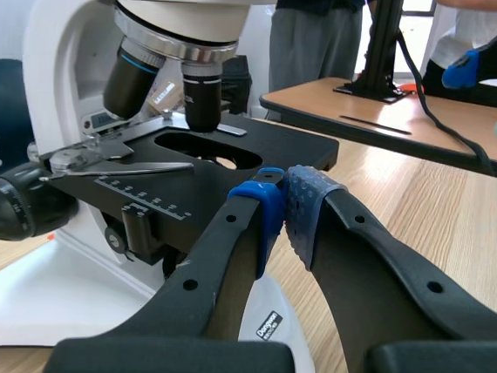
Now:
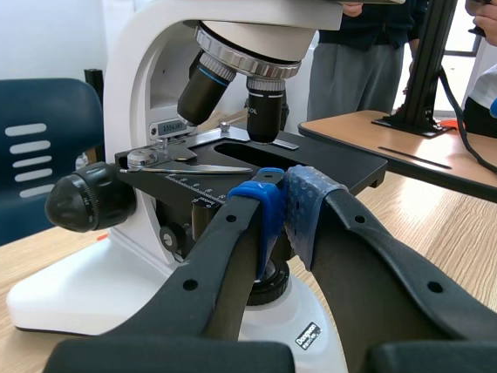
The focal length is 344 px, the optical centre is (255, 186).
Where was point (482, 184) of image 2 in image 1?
[440, 148]
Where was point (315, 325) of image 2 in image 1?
[276, 314]
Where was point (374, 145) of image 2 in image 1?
[336, 115]
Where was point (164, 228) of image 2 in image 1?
[109, 229]
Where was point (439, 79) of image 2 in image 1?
[397, 43]
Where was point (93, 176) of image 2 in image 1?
[23, 179]
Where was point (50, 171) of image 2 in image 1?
out of view
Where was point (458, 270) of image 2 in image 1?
[417, 238]
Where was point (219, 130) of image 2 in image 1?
[161, 118]
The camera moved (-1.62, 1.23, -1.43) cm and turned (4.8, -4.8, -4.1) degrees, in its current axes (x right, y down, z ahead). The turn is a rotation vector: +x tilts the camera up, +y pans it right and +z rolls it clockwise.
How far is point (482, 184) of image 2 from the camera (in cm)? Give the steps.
Same point in image 1: (440, 148)
Lens distortion: small
With the camera's turn undone = (440, 148) rotated by (-4.8, 4.8, 4.1) degrees = (479, 191)
Disparity in y = 191 - 184 = 7 px, too small to triangulate
Depth by eye ≈ 68.6 cm
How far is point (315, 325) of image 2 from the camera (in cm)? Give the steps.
Same point in image 1: (276, 314)
Lens distortion: small
With the camera's turn undone = (276, 314) rotated by (-4.8, 4.8, 4.1) degrees = (296, 351)
Disparity in y = 351 - 325 = 26 px
Pixels from centre = 351 - 186 = 165 px
Depth = (focal length × move down - pixels from centre × move ahead) / disparity = (344 × 1.23 - 165 × (-1.43)) / 26 = (423.12 - (-235.95)) / 26 = 659.07 / 26 = 25.3 cm
